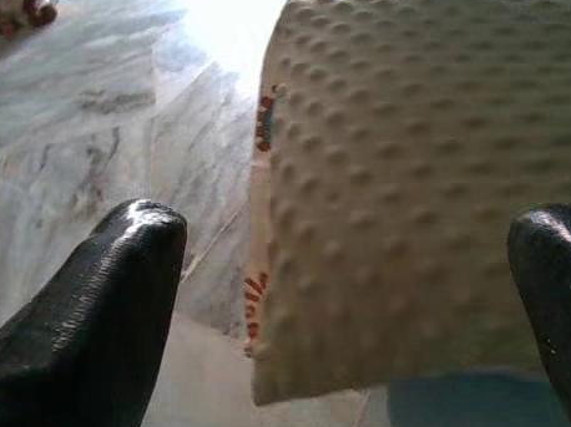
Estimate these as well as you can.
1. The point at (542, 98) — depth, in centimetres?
~24.7 centimetres
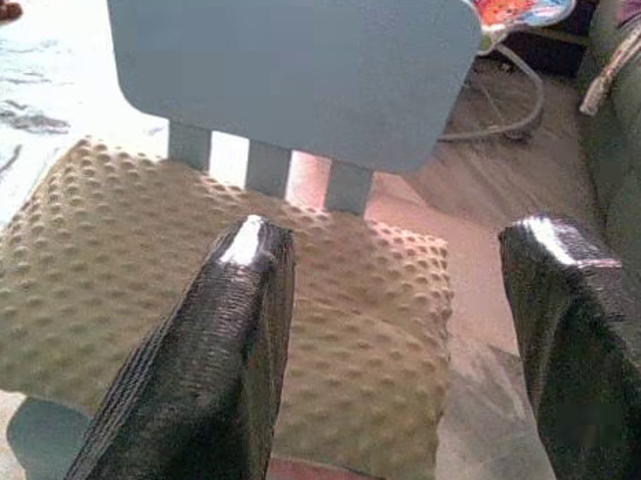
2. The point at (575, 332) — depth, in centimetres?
~7.0 centimetres
